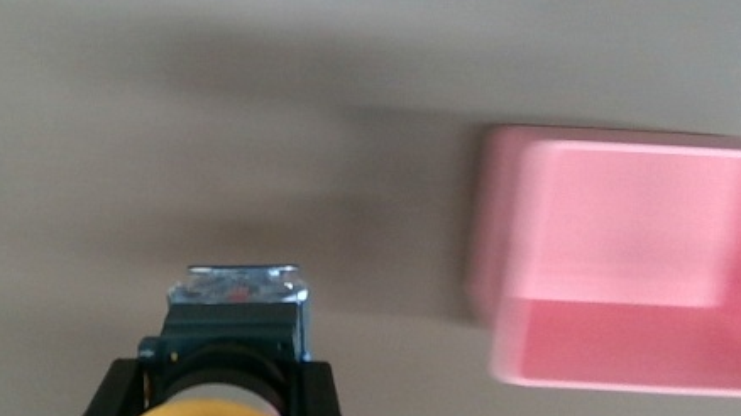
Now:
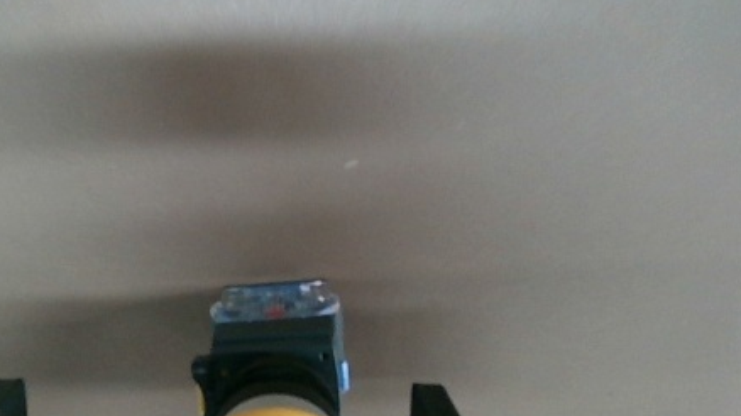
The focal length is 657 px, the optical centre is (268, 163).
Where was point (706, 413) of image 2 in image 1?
[111, 321]
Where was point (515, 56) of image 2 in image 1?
[5, 94]
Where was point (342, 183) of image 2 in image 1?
out of view
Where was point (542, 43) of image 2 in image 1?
[21, 89]
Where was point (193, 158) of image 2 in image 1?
out of view
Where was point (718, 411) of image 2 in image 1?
[118, 321]
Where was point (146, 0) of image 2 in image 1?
out of view
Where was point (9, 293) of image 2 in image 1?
out of view
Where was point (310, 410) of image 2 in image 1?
moved
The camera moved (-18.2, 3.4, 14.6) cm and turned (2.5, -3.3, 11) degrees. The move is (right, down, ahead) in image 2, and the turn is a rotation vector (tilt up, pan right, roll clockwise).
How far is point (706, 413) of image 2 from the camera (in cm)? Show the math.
Match in image 1: (111, 321)
Lens distortion: small
Corrected for the turn = (111, 321) rotated by (-2.5, 3.3, -11) degrees = (184, 373)
Disparity in x = 184 − 706 = -522 px
Pixels from centre = 184 − 268 = -84 px
Depth = (focal length × move right − pixels from centre × move ahead) / disparity = (657 × (-18.2) − (-84) × 14.6) / (-522) = (-11957.4 − (-1226.4)) / (-522) = -10731 / (-522) = 20.6 cm
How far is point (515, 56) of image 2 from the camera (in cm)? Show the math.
Match in image 1: (5, 94)
Lens distortion: small
Corrected for the turn = (5, 94) rotated by (-2.5, 3.3, -11) degrees = (43, 170)
Disparity in x = 43 − 515 = -472 px
Pixels from centre = 43 − 268 = -225 px
Depth = (focal length × move right − pixels from centre × move ahead) / disparity = (657 × (-18.2) − (-225) × 14.6) / (-472) = (-11957.4 − (-3285)) / (-472) = -8672.4 / (-472) = 18.4 cm
